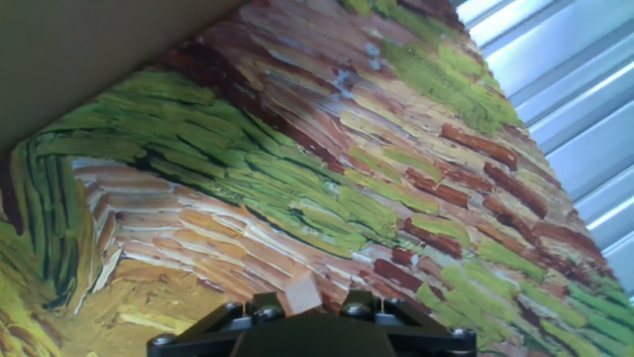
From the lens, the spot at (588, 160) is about 31 centimeters away.
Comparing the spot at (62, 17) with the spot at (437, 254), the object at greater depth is the spot at (437, 254).
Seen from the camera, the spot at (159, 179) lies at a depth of 31 centimeters.
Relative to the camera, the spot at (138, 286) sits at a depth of 31 centimeters.
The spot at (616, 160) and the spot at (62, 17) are 37 centimeters apart.
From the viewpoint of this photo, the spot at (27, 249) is 30 centimeters away.
